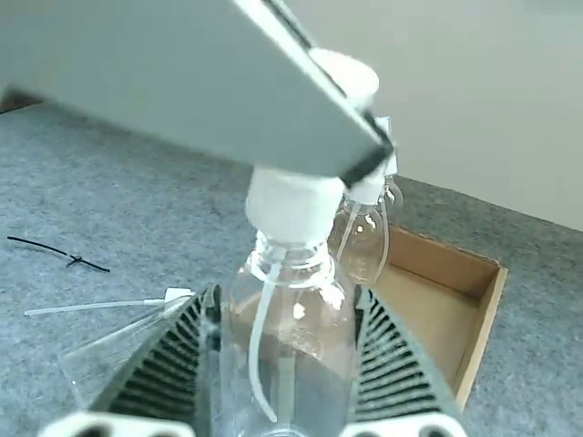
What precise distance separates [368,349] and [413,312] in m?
0.248

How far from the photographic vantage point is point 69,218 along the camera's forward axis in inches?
16.24

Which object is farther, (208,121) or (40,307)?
(40,307)

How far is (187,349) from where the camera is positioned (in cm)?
9.6

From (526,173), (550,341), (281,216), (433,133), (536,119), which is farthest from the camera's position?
(433,133)

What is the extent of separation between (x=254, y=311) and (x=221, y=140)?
0.060m

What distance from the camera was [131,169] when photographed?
19.42 inches

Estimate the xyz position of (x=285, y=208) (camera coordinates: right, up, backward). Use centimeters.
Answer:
(-0.4, 0.2, -9.4)

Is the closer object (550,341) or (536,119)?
(550,341)

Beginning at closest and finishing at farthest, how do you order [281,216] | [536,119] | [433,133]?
[281,216]
[536,119]
[433,133]

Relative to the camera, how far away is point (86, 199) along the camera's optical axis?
439 mm

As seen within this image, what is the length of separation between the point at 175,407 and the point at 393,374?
4.6 centimetres

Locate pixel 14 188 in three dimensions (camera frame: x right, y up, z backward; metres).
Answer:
(-0.315, 0.033, -0.451)

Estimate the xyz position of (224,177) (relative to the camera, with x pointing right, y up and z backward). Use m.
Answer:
(-0.092, 0.050, -0.490)

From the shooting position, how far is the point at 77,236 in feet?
1.285

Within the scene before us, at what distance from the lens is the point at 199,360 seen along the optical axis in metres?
0.095

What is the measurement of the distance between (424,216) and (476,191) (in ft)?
0.268

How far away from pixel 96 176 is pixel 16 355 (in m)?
0.245

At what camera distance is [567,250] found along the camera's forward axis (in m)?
0.406

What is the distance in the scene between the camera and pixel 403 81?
0.458 metres

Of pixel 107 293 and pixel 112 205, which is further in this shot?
pixel 112 205

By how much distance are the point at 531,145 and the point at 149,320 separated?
1.304ft

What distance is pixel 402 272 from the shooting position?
36.8cm
